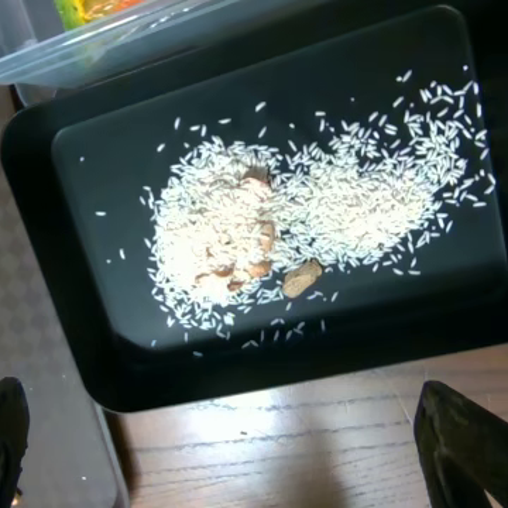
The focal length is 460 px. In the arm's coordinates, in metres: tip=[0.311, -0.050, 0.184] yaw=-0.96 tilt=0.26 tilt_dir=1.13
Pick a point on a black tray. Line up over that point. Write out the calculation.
Black tray: pixel (488, 297)
Where the gripper would land: (258, 250)
Gap right in the image ≈ 0.137 m
Gap up in the image ≈ -0.026 m
Image right, in the arm's axes = (cos(yaw), sin(yaw)) = (cos(-0.96), sin(-0.96)) = (0.574, -0.819)
Image up, in the arm's axes = (-sin(yaw), cos(yaw)) = (0.819, 0.574)
Move = gap right × image right + gap up × image up = 0.137 × (0.574, -0.819) + (-0.026) × (0.819, 0.574) = (0.057, -0.127) m
Goal = tip + move = (0.311, -0.050) + (0.057, -0.127) = (0.368, -0.177) m
Distance to move = √(0.057² + (-0.127)²) = 0.139 m
Lined up already (within 0.02 m)? 0.139 ≥ 0.02, so no
